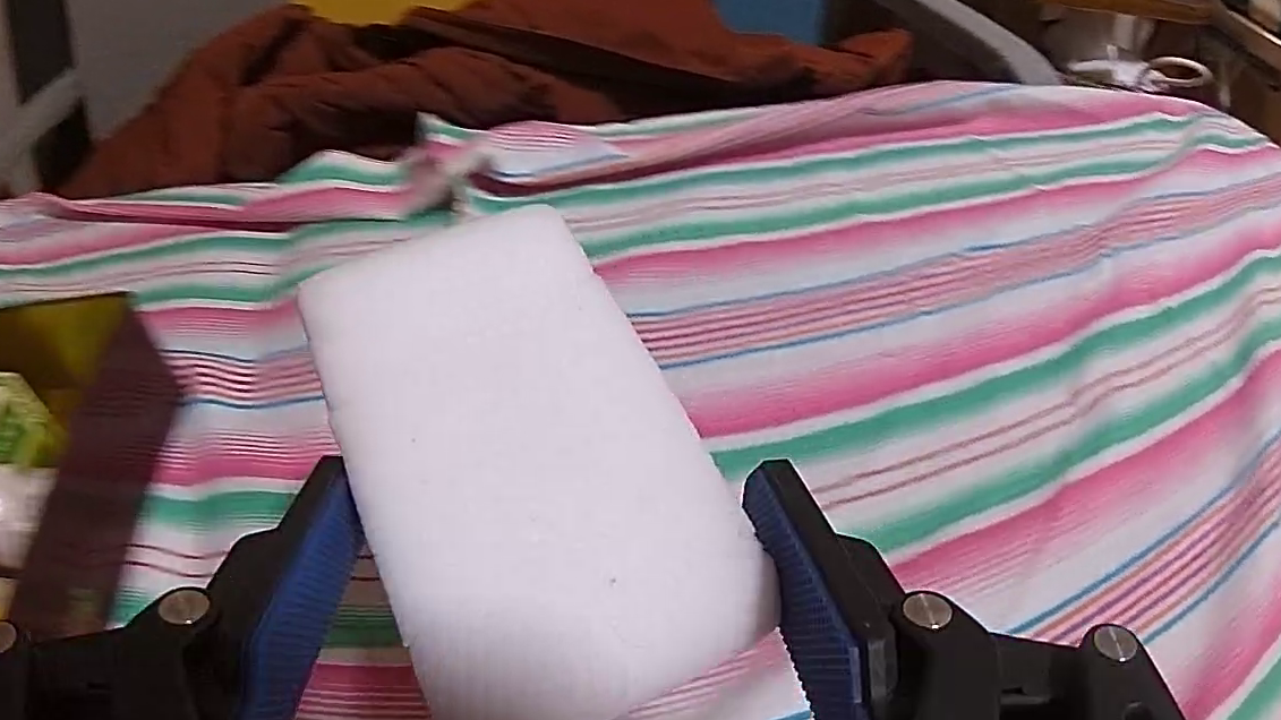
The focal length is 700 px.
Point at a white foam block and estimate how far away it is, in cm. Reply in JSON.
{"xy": [529, 511], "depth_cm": 10.4}
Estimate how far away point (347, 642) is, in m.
0.184
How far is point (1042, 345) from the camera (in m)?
0.256
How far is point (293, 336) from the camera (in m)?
0.301
